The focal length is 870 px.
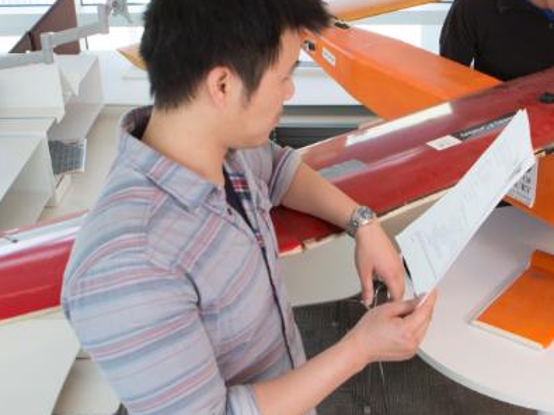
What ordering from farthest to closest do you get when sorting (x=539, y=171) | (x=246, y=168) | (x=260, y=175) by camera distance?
(x=539, y=171) > (x=260, y=175) > (x=246, y=168)

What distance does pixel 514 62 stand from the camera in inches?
121

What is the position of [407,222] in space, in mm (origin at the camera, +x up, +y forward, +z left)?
(-51, 3056, -464)

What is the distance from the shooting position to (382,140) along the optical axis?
241 centimetres

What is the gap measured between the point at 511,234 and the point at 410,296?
106 cm

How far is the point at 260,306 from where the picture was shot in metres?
1.38

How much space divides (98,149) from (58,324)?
3.53 ft

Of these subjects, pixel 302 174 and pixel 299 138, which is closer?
pixel 302 174

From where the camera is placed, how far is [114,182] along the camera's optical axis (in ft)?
4.09

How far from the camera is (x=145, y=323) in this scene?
3.83ft

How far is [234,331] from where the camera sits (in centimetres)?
135

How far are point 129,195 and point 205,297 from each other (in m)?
0.18

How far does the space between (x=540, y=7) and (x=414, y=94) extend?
0.57 meters

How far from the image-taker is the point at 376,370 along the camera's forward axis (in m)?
3.39

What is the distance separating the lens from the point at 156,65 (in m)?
1.20

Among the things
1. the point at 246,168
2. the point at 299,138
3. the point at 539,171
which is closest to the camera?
the point at 246,168

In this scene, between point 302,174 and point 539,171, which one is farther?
point 539,171

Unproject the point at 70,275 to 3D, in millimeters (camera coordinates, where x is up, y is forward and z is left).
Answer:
(-88, 1191, 267)

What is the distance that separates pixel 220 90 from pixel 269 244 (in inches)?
13.3

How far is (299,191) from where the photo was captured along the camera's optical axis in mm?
1835

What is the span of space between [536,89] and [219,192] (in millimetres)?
1718

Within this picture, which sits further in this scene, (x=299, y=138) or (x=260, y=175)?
(x=299, y=138)

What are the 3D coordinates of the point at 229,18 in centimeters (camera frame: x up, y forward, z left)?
(25, 114, 6)
